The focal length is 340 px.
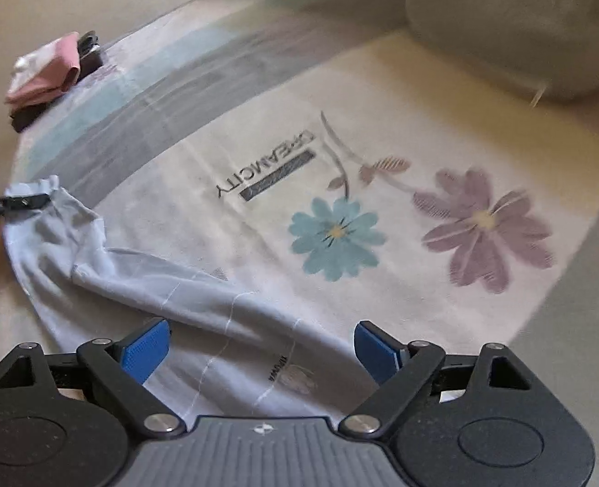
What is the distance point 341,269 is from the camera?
219 millimetres

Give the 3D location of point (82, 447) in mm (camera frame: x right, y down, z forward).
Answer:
(-37, 36, 43)

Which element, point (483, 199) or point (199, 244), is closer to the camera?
point (483, 199)

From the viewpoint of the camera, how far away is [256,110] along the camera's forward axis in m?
0.340

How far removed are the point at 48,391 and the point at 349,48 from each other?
1.477 feet

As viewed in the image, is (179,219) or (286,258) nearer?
(286,258)

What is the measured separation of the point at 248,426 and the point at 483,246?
19.9 cm

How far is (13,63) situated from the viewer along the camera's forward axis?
98.2 centimetres

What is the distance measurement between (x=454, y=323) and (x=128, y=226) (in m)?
0.278

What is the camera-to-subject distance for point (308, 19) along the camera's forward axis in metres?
0.475

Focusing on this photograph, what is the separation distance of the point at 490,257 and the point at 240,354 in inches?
6.71

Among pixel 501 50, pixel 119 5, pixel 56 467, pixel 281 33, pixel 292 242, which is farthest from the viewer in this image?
pixel 119 5

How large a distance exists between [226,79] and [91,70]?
1.856ft

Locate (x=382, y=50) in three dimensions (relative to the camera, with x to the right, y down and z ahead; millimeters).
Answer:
(108, -236, 363)

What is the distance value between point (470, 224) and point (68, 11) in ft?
5.662

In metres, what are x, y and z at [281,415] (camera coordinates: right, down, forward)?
(-0.008, 0.096, 0.173)

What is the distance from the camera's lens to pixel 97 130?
0.439 meters

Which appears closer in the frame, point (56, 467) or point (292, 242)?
point (56, 467)

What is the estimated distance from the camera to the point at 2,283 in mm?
304

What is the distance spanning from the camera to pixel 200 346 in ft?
0.678

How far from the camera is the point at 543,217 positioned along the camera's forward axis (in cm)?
20.1

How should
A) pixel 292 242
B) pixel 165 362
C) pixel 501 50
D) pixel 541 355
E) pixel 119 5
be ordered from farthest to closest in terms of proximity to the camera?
pixel 119 5, pixel 501 50, pixel 292 242, pixel 165 362, pixel 541 355

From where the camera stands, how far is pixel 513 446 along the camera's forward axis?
0.046 metres
